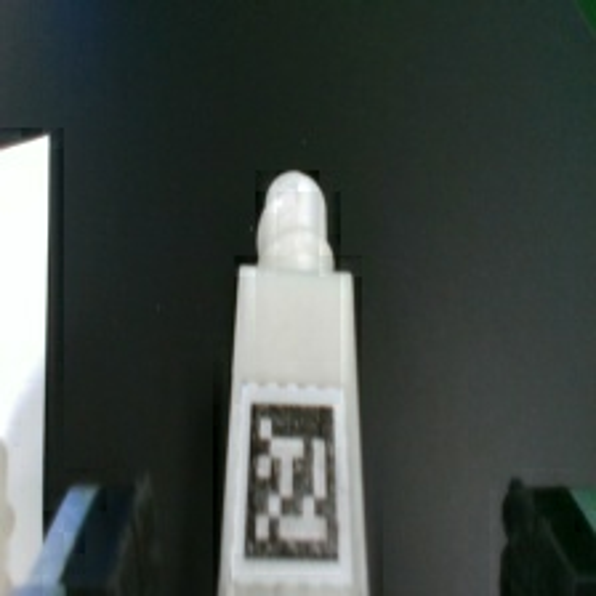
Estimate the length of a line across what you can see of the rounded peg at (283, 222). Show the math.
Real size ≈ 2.1 cm
Endpoints: (259, 222), (325, 222)
Size in the image = 325 - 259 = 66 px
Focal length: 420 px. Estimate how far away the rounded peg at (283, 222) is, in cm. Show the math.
Depth = focal length · real size / size in the image = 420 · 2.1 / 66 = 13.4 cm
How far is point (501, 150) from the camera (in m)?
0.177
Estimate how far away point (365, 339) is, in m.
0.143
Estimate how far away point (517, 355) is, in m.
0.144
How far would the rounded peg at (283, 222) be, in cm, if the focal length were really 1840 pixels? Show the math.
Depth = focal length · real size / size in the image = 1840 · 2.1 / 66 = 58.5 cm
